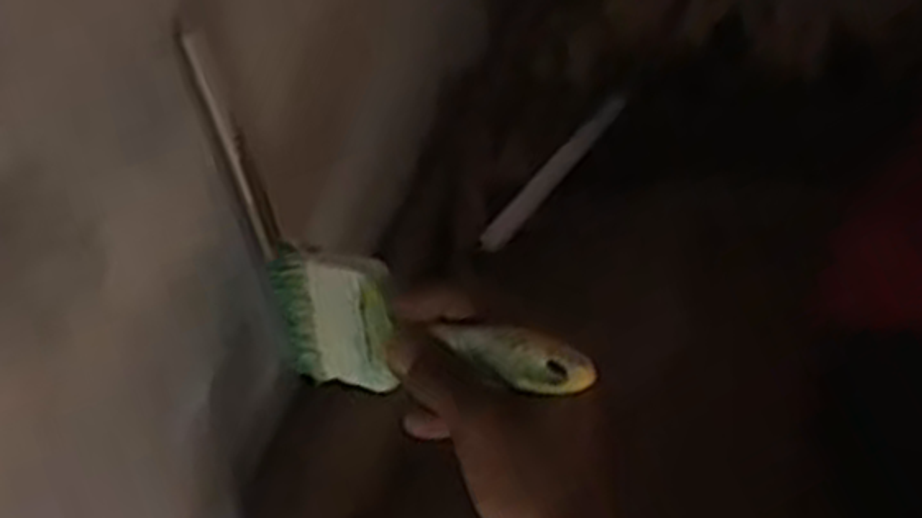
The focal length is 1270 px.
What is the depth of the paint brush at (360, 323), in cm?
56.7
